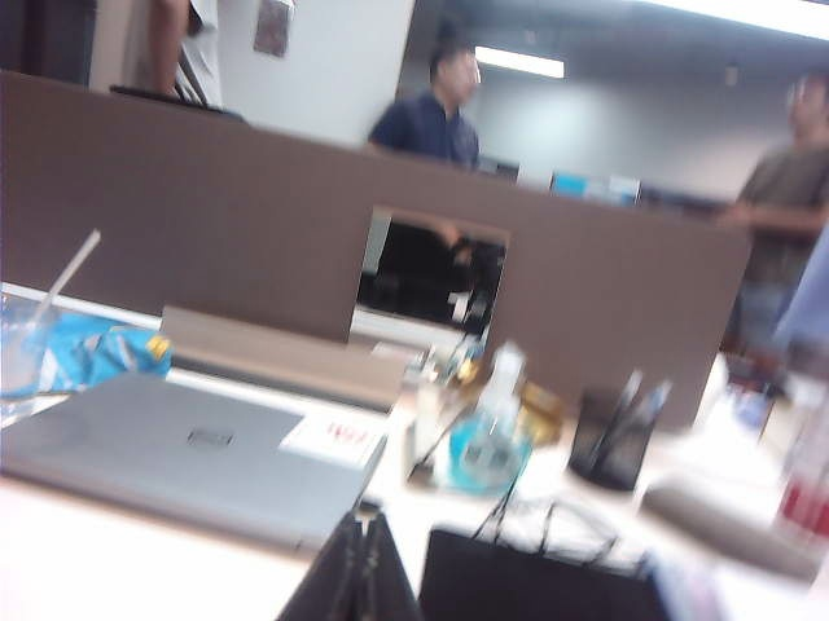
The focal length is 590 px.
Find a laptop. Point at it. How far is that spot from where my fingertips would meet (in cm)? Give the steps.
Where the fingertips would meet: at (366, 537), depth ≈ 9.6 cm
Laptop: at (268, 475), depth ≈ 53.9 cm
Forward = object depth - fingertip depth = 53.9 - 9.6 = 44.3 cm
Right of the fingertips ≈ -13.1 cm
Down from the fingertips ≈ 11.5 cm
Total distance = √(forward² + right² + down²) = √(44.3² + (-13.1)² + 11.5²) = 47.6 cm
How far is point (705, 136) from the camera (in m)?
3.694
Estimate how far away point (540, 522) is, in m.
0.597
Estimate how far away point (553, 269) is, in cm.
83.4
